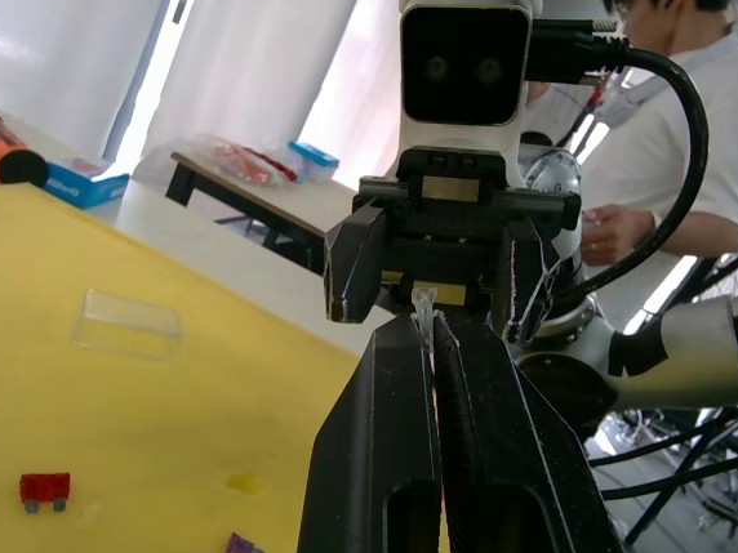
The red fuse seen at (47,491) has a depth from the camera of 21.9 centimeters.
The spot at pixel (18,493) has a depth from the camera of 21.7 centimeters.
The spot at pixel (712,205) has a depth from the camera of 86.1 centimeters.
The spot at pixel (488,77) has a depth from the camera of 17.2 centimeters.
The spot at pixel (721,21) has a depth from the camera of 90.8 centimeters.
